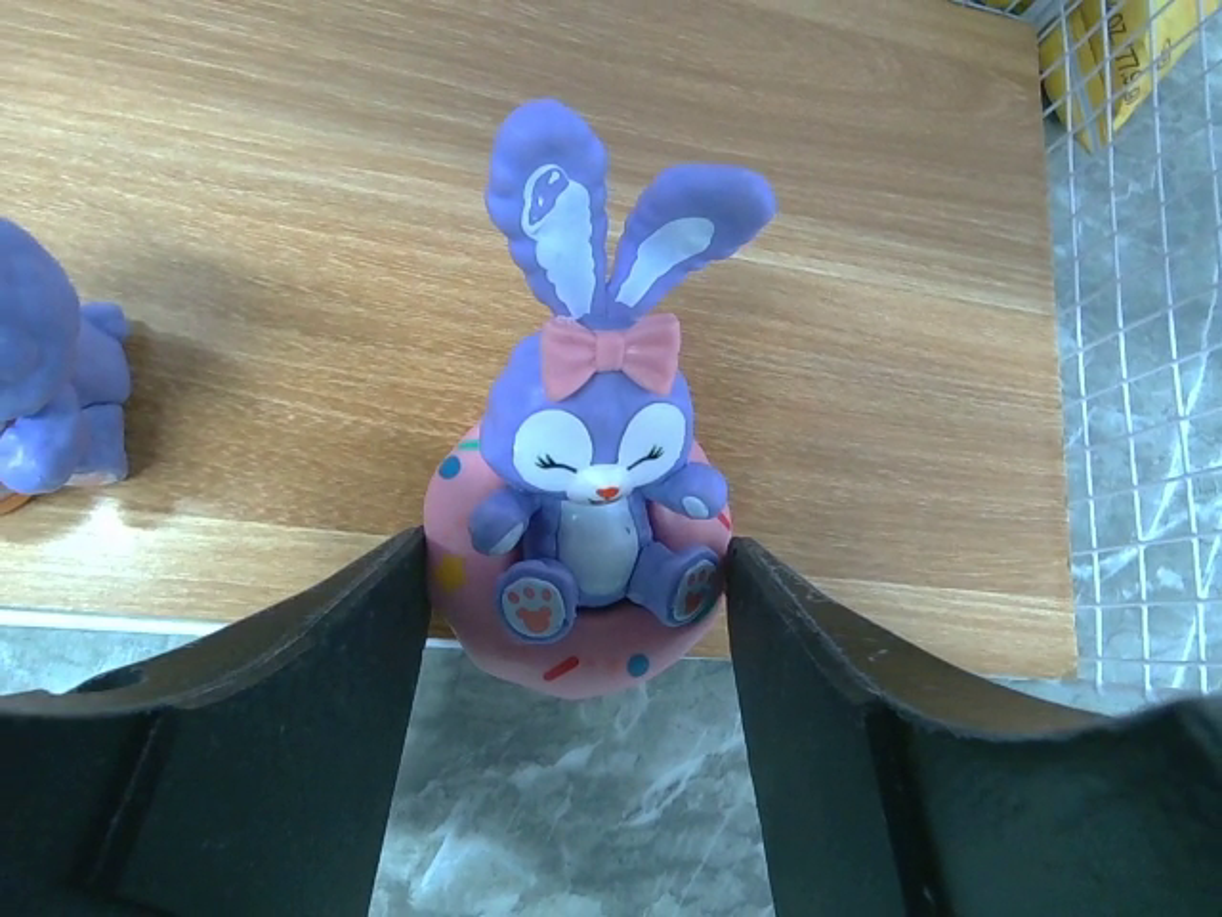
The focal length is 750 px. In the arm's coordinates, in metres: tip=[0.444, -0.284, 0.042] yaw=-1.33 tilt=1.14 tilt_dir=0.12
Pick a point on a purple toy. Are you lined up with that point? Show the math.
Purple toy: pixel (65, 381)
Spot straight below the gripper: (578, 552)
Error right in the picture: about -0.088 m
Error up in the picture: about 0.022 m
Picture right, in the arm's axes = (cos(yaw), sin(yaw)) = (cos(-1.33), sin(-1.33)) = (0.238, -0.971)
Picture up, in the arm's axes = (-sin(yaw), cos(yaw)) = (0.971, 0.238)
Move = error right * picture right + error up * picture up = -0.088 * (0.238, -0.971) + 0.022 * (0.971, 0.238) = (0.000, 0.091) m
Goal = tip + move = (0.444, -0.284) + (0.000, 0.091) = (0.444, -0.193) m
Distance to move = sqrt(0.000^2 + 0.091^2) = 0.091 m
Lined up (within 0.02 m)? 0.091 >= 0.02, so no
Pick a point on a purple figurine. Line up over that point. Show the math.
Purple figurine: pixel (587, 434)
Spot straight below the gripper: (578, 552)
Error right in the picture: about -0.007 m
Error up in the picture: about 0.013 m
Picture right, in the arm's axes = (cos(yaw), sin(yaw)) = (cos(-1.33), sin(-1.33)) = (0.238, -0.971)
Picture up, in the arm's axes = (-sin(yaw), cos(yaw)) = (0.971, 0.238)
Move = error right * picture right + error up * picture up = -0.007 * (0.238, -0.971) + 0.013 * (0.971, 0.238) = (0.011, 0.010) m
Goal = tip + move = (0.444, -0.284) + (0.011, 0.010) = (0.455, -0.274) m
Distance to move = sqrt(0.011^2 + 0.010^2) = 0.015 m
Lined up to begin with (within 0.02 m)? 0.015 < 0.02, so yes
